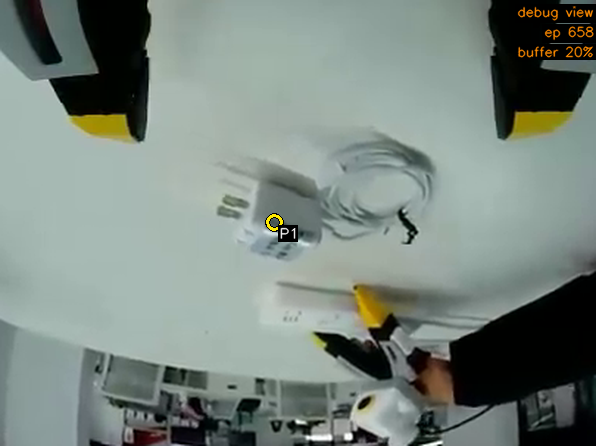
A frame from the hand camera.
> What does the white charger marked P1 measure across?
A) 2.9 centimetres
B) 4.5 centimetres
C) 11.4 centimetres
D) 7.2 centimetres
B) 4.5 centimetres
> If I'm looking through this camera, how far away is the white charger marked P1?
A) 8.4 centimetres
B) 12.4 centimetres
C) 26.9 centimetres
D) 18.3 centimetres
D) 18.3 centimetres
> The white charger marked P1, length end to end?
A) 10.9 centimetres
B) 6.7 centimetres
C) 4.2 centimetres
B) 6.7 centimetres
